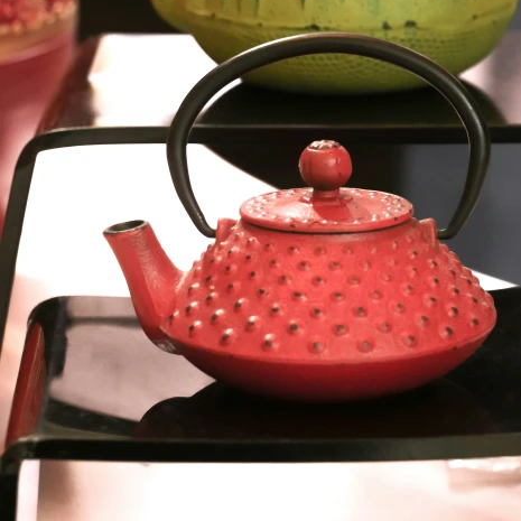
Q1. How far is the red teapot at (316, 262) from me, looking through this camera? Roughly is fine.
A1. The depth is 73cm.

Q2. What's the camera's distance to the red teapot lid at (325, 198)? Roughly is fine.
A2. The red teapot lid at (325, 198) sits about 76cm away.

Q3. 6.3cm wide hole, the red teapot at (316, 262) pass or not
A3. no

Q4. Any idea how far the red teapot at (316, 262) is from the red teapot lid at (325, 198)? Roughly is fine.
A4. approx 3cm

